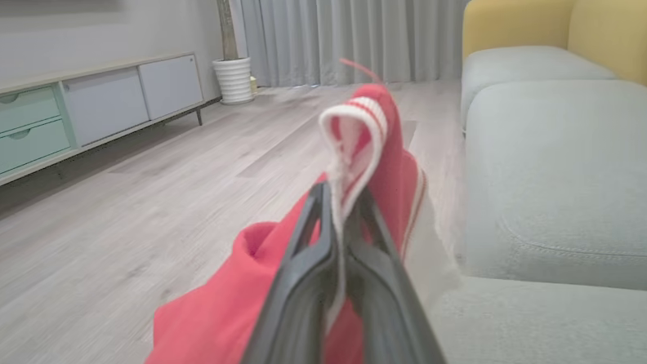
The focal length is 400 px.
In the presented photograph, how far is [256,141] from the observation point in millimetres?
2317

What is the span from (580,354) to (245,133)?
231.8cm

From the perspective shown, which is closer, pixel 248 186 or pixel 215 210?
pixel 215 210

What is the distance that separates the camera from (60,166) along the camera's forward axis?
224.8 cm

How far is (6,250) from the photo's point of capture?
1.400 m

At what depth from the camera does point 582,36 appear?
6.698ft

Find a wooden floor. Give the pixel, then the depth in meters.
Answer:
(19, 273), 1.253 meters

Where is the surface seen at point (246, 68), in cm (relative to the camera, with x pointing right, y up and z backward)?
(-65.6, 97.4, -337.9)

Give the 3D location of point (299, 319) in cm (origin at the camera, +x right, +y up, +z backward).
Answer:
(-0.4, -2.3, -6.8)

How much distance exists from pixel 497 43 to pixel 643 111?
1.858 metres

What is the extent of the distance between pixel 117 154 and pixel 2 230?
873mm

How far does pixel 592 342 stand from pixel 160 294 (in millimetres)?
1018

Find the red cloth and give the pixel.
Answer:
(206, 339)

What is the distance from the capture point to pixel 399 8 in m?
3.477

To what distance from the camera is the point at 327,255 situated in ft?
0.264

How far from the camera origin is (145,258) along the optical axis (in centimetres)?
125.9

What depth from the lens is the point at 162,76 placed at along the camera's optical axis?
7.860 ft

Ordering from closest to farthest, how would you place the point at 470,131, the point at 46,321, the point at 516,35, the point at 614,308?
the point at 614,308, the point at 46,321, the point at 470,131, the point at 516,35

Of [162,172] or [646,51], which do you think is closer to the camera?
[646,51]
